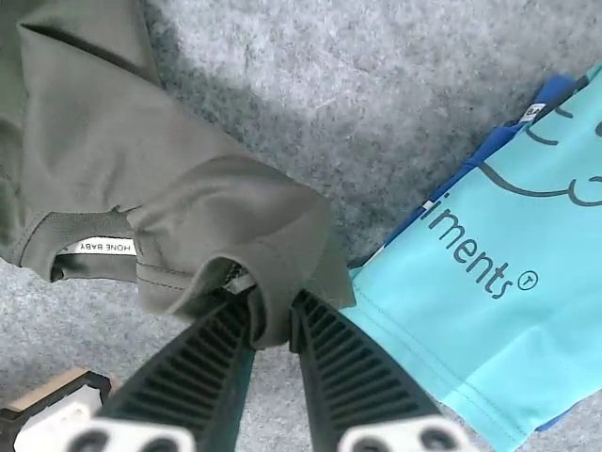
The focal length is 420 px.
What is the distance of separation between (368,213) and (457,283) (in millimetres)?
60

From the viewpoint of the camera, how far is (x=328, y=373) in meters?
0.096

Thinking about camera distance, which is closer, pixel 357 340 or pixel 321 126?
pixel 357 340

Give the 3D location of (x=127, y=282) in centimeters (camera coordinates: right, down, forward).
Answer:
(-9.6, 2.9, 22.4)

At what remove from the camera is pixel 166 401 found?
83 mm

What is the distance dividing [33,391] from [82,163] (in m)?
0.167

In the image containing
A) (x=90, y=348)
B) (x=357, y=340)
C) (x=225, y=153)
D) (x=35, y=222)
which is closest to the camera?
(x=357, y=340)

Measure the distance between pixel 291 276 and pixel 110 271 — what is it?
13.3 cm

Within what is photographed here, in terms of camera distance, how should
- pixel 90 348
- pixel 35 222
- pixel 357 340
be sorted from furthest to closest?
pixel 90 348, pixel 35 222, pixel 357 340

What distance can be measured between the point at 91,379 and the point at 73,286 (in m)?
0.064

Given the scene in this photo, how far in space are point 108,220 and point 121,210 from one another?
0.014 meters

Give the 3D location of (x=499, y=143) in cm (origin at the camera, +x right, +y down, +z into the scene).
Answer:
(9.2, -4.0, 20.6)

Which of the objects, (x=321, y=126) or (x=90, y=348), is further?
(x=90, y=348)

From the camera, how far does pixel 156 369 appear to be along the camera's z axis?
0.089 meters

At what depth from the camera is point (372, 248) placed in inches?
9.61

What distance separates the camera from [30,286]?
242 mm

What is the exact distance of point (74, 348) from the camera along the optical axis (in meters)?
0.257

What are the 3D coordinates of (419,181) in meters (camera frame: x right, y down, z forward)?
(0.060, -0.025, 0.232)

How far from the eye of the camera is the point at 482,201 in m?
0.198

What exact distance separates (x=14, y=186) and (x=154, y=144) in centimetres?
7.8

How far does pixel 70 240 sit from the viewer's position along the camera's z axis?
20.8 cm

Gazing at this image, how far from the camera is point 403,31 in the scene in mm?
206

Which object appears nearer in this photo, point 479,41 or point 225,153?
point 225,153
